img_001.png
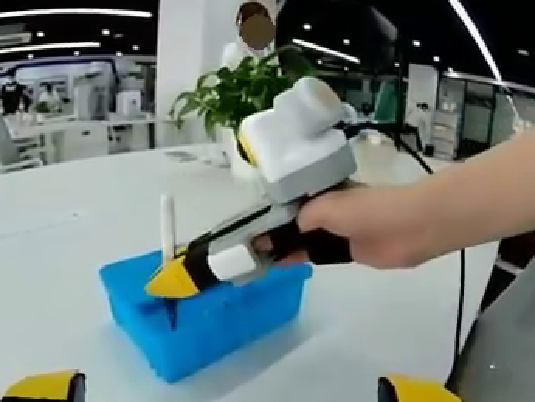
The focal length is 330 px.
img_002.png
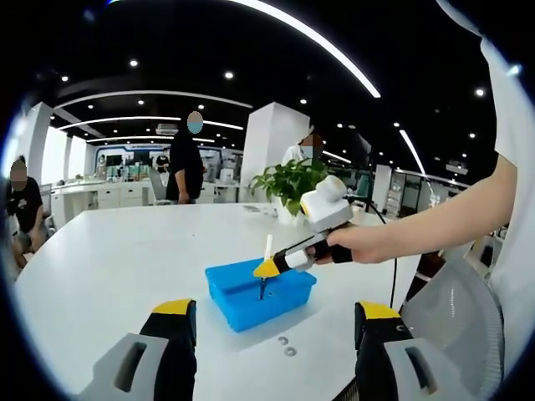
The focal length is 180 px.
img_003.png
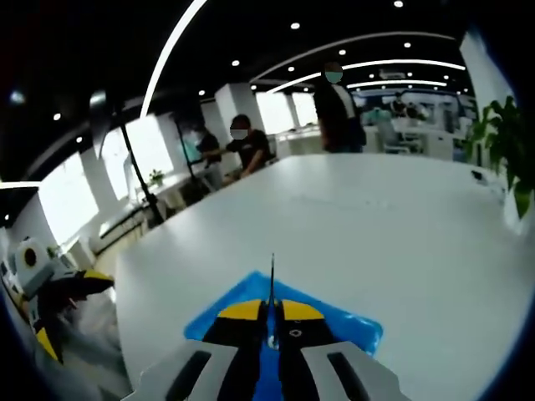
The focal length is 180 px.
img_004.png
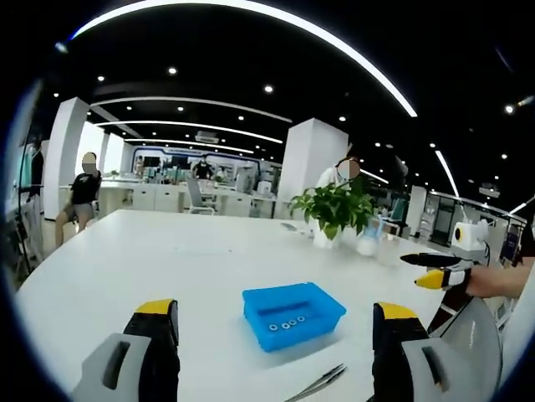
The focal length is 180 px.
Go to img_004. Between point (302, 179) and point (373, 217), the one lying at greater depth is point (302, 179).
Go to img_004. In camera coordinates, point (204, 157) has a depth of 454.3 centimeters.
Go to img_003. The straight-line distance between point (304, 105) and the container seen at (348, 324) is 649.1 centimeters.
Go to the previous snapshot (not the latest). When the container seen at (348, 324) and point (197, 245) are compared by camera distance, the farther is point (197, 245).
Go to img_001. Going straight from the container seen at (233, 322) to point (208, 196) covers 45.0 centimeters.
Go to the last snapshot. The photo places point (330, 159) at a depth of 311.3 centimeters.
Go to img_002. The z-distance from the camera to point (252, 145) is 334.7 centimeters.
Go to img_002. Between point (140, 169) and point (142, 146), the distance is 79.7 centimeters.
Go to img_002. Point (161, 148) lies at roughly 405.9 centimeters from the camera.
